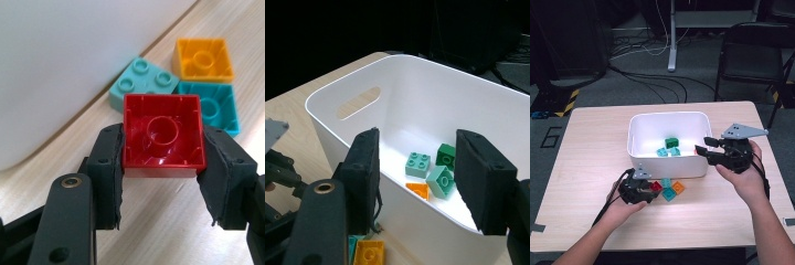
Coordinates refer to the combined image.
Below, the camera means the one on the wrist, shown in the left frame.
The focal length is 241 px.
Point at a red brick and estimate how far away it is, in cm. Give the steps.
Location: (161, 135)
Edge pixels: (125, 135), (203, 135)
Apparent span = 203 - 125 = 78 px
True span ~ 3.0 cm
Depth = focal length * true span / apparent span = 241 * 3.0 / 78 = 9.3 cm
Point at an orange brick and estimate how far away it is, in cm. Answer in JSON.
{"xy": [203, 58], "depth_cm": 15.1}
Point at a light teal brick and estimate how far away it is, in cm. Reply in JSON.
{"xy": [141, 83], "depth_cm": 14.1}
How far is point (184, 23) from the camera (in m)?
0.189
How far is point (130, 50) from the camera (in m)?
0.140
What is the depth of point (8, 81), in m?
0.084
